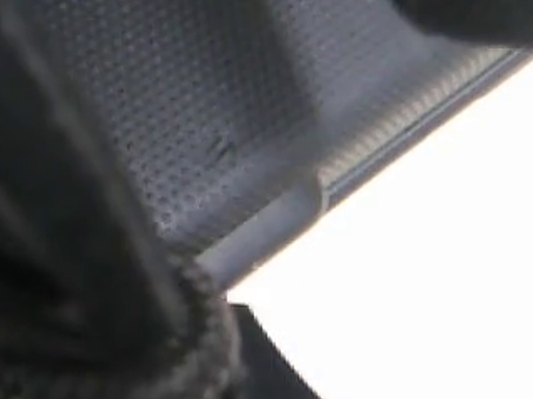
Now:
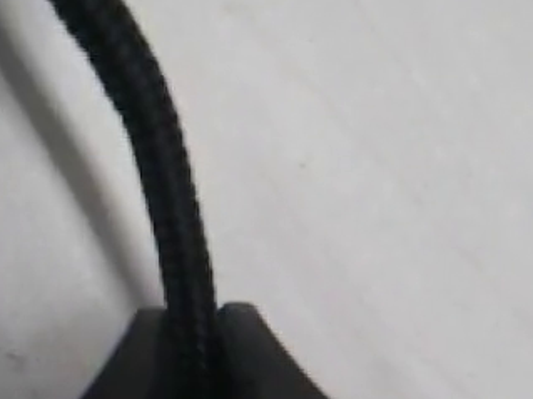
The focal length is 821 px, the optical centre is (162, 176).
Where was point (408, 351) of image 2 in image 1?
out of view
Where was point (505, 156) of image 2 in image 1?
out of view
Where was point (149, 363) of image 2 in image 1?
on the gripper
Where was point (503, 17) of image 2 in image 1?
out of view
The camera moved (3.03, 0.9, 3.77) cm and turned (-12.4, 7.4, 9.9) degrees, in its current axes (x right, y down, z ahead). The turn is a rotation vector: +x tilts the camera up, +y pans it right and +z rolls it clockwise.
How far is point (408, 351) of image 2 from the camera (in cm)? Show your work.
Match in image 1: out of view, so can't triangulate
Estimated depth ≈ 15.0 cm
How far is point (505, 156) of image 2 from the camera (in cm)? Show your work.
Match in image 1: out of view, so can't triangulate
Estimated depth ≈ 16.1 cm
